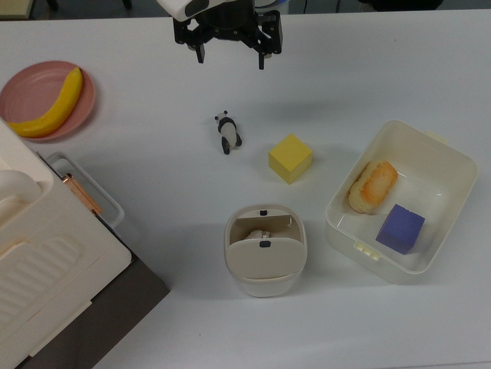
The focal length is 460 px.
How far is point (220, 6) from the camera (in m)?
0.55
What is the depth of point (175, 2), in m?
0.50
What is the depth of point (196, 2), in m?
0.51
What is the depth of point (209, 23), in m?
0.58
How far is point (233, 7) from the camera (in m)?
0.55
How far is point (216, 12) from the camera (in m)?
0.56
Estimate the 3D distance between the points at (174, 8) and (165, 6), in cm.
1.3
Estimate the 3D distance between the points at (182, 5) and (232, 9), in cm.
7.6
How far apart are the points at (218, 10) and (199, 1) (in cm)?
4.7
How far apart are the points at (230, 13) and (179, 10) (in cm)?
7.9
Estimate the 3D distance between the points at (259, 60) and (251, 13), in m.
0.10
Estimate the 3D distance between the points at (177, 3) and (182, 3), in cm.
0.6
